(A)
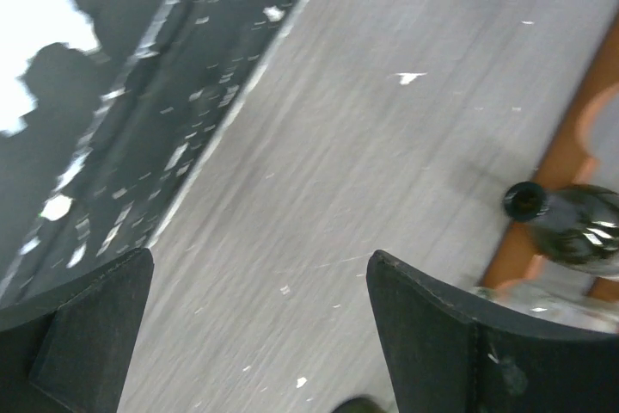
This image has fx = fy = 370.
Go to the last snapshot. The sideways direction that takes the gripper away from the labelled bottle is left.
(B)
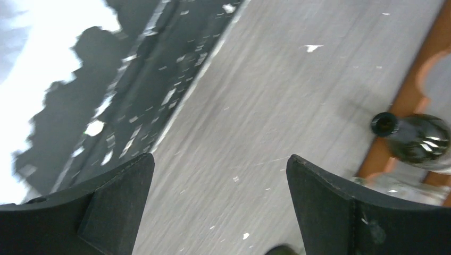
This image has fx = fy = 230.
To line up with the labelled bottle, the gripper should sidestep right.
